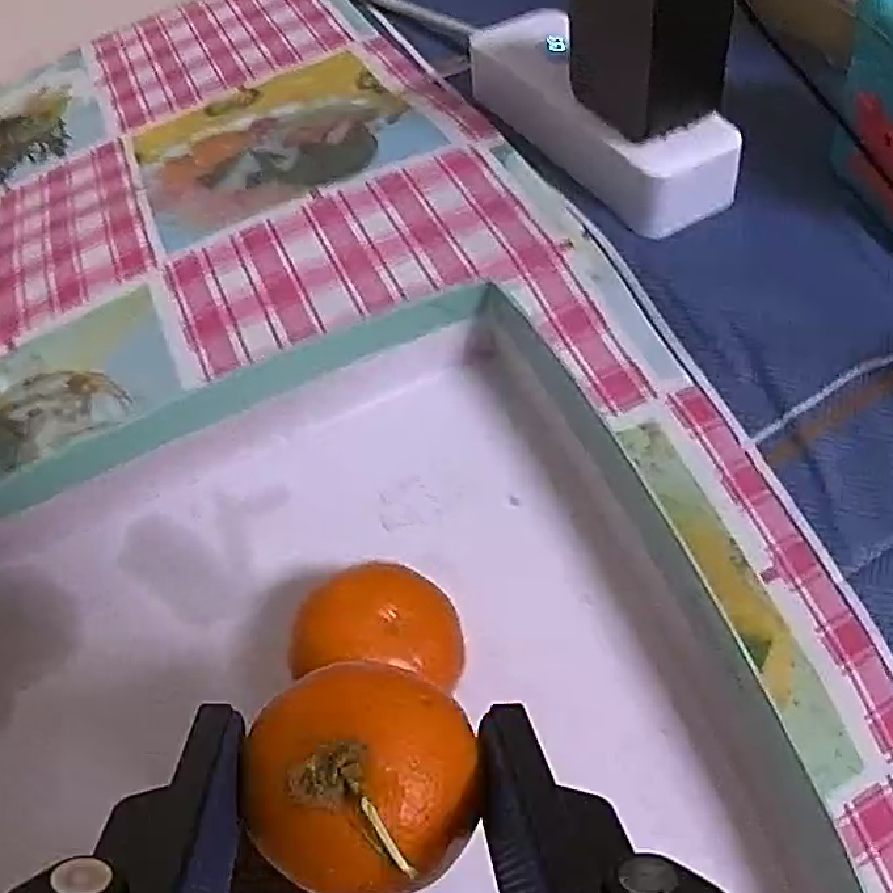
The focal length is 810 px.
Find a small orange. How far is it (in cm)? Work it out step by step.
Location: (374, 611)
Endpoints: (296, 615), (461, 631)
Size in pixels = √((461 − 296)² + (631 − 615)²) = 166 px
Real size ≈ 3.6 cm
Depth = focal length × real size / size in pixels = 810 × 3.6 / 166 = 17.6 cm
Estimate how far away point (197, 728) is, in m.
0.106
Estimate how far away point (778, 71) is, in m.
0.291
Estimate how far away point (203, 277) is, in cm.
26.8
